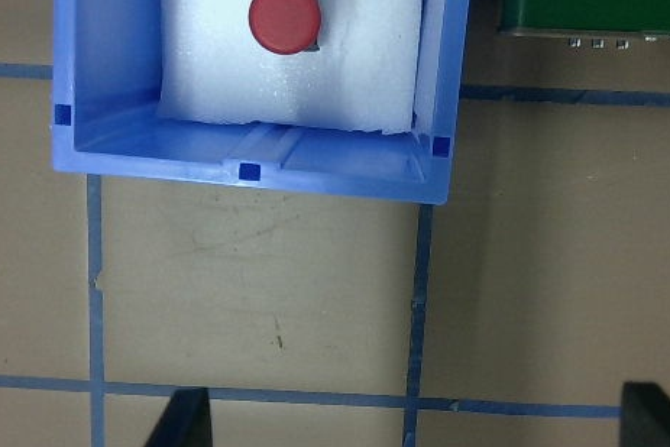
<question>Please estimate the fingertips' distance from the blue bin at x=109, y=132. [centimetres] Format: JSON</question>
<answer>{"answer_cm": 27.1}</answer>
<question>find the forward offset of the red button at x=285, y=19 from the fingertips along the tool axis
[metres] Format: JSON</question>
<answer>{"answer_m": 0.205}</answer>
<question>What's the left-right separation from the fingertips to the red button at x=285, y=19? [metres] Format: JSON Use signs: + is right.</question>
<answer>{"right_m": -0.052}</answer>
